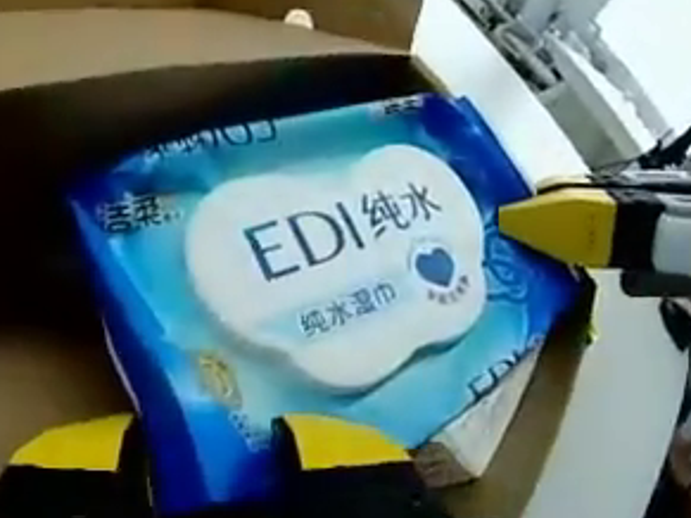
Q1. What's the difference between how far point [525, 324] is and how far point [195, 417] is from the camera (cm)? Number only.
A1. 7.0

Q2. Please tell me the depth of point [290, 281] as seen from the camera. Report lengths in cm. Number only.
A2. 13.7

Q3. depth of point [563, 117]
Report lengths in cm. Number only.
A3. 235.8

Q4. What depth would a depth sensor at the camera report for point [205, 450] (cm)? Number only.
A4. 10.3

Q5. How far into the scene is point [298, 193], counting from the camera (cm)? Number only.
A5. 15.2

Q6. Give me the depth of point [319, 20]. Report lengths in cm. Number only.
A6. 26.5

